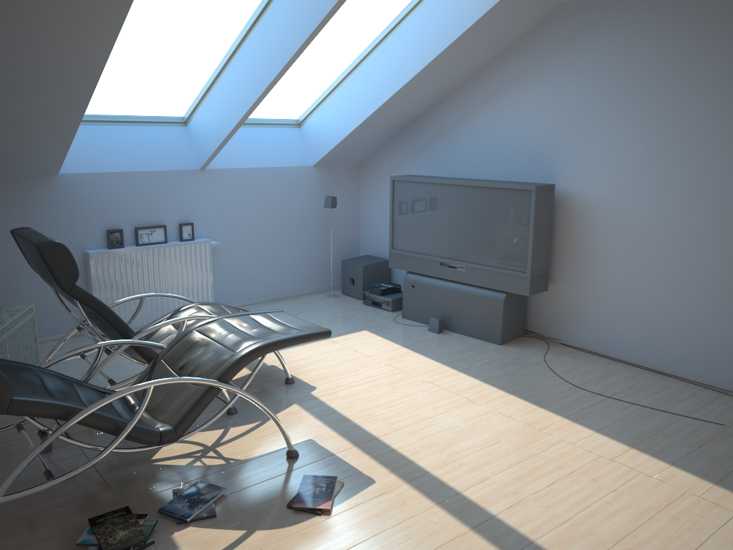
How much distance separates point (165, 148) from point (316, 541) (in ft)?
14.8

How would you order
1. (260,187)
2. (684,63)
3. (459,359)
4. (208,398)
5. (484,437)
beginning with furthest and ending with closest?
(260,187)
(459,359)
(684,63)
(484,437)
(208,398)

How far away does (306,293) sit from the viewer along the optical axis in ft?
24.7

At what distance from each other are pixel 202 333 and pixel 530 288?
9.55 ft

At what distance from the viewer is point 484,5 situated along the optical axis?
5110mm

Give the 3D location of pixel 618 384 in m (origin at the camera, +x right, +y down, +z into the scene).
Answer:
(1.93, 0.84, 4.86)

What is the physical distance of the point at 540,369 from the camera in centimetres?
515

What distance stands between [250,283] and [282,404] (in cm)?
278

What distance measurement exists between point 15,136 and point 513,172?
4199mm

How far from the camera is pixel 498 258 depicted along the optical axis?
5.68 meters

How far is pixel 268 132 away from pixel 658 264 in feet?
14.0

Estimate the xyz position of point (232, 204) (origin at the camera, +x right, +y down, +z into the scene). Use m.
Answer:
(-1.41, -0.75, 6.73)

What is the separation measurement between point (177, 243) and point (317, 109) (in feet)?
7.14

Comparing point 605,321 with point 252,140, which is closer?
point 605,321

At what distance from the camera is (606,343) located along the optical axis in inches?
214

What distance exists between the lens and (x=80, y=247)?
5.83 m

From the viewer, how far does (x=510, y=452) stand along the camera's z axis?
12.5 ft

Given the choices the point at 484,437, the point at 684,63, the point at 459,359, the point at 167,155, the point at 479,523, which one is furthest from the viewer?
the point at 167,155

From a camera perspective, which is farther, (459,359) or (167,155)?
(167,155)

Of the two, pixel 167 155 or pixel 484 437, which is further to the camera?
pixel 167 155

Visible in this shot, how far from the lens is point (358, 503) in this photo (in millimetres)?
3267

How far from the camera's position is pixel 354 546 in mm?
2927

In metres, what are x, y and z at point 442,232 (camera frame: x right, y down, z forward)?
(0.73, -0.41, 6.11)
